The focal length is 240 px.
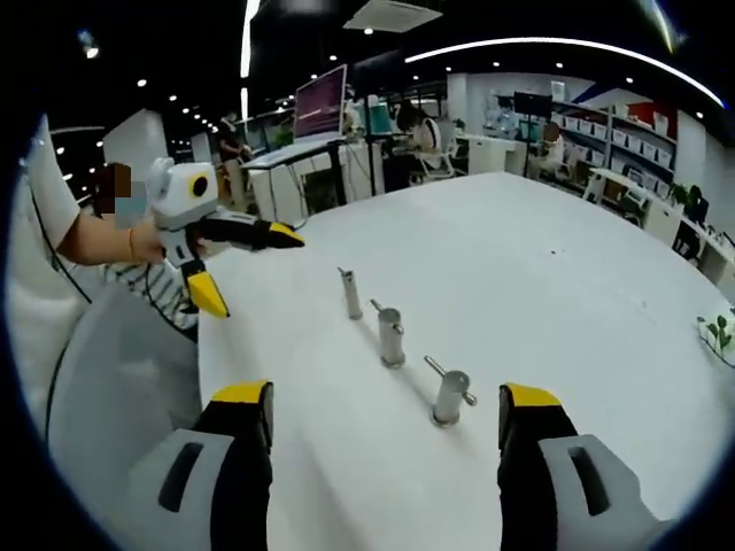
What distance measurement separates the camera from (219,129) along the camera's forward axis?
7.151ft

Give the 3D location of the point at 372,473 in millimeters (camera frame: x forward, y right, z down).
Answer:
(148, -5, 154)

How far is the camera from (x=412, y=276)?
355 mm

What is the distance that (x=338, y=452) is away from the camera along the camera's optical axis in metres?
0.17

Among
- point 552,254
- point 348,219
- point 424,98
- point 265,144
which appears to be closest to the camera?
point 552,254

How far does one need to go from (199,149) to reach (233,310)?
5699 mm

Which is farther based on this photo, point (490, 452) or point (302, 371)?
point (302, 371)

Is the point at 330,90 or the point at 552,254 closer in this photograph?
the point at 552,254

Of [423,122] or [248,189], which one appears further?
[248,189]

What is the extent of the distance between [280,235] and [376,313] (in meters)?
0.15

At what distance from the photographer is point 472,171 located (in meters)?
3.28

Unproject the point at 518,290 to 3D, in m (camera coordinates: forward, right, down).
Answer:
(0.307, 0.199, 0.016)

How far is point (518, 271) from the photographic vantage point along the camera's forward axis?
0.34 m

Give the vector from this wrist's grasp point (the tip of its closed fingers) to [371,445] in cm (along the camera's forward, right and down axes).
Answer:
(4.4, -1.1, 7.7)

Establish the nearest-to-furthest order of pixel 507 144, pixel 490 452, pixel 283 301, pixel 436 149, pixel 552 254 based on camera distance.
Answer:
1. pixel 490 452
2. pixel 283 301
3. pixel 552 254
4. pixel 436 149
5. pixel 507 144

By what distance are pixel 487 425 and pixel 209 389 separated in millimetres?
294

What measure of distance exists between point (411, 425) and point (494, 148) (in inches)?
147.49

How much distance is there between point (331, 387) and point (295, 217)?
6.780ft

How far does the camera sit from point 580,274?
0.32 m

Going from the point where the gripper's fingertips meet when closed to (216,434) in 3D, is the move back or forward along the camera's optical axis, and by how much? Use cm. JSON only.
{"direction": "back", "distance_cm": 6.7}

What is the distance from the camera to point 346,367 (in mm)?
238

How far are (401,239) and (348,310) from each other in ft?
0.69

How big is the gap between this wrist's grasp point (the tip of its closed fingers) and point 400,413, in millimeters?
89

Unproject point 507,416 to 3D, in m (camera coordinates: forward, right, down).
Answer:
(0.083, 0.056, 0.059)

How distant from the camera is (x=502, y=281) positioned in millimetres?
327

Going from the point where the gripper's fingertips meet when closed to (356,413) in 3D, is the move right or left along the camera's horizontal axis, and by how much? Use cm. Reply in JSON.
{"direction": "left", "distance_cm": 2.4}

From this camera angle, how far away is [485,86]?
3.90m
